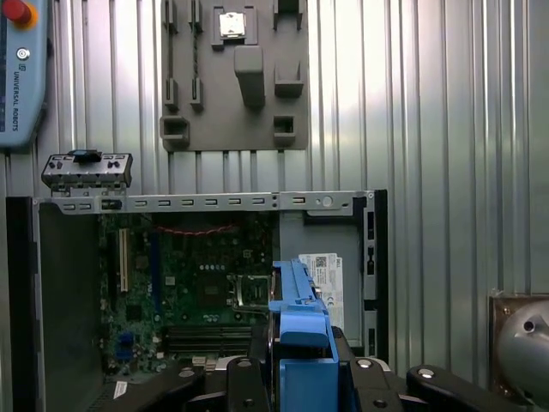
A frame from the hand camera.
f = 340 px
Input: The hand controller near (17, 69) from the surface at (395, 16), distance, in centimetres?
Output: Just about 53.0 cm.
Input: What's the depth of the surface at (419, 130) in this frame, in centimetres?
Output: That's 49.1 cm.
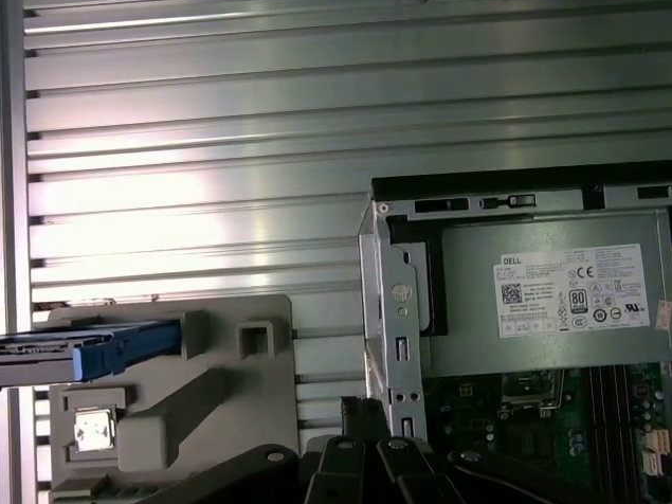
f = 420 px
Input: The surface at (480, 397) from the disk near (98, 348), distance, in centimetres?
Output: Just about 28.4 cm.
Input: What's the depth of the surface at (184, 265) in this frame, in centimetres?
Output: That's 37.8 cm.
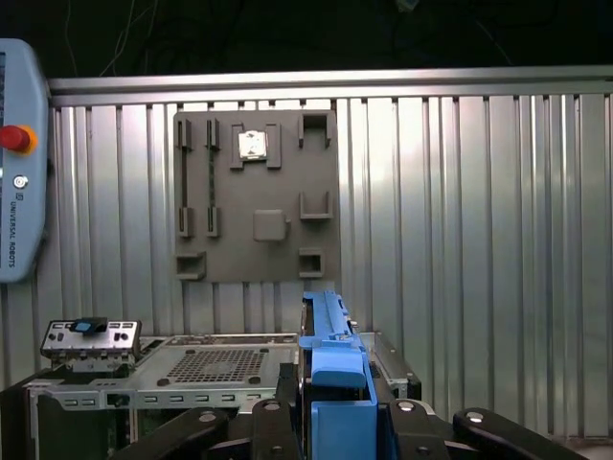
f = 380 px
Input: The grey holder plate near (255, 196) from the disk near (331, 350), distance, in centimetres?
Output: Just about 36.8 cm.
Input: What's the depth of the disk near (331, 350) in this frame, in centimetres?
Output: That's 13.4 cm.
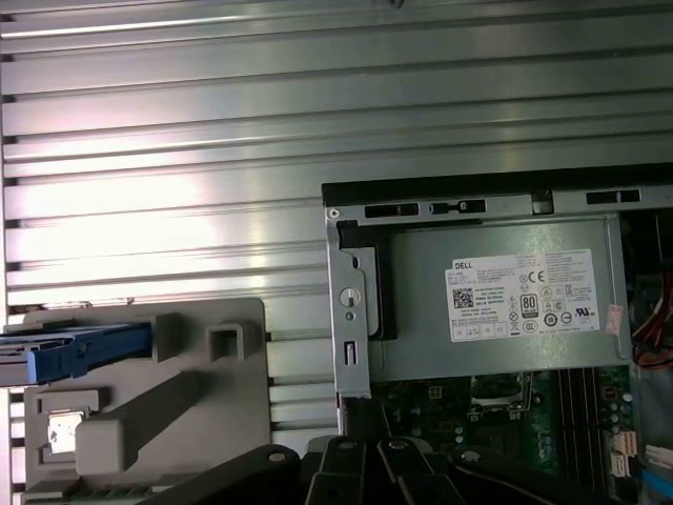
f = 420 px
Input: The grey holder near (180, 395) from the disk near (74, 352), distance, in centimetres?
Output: Just about 11.0 cm.
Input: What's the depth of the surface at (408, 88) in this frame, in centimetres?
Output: That's 38.5 cm.
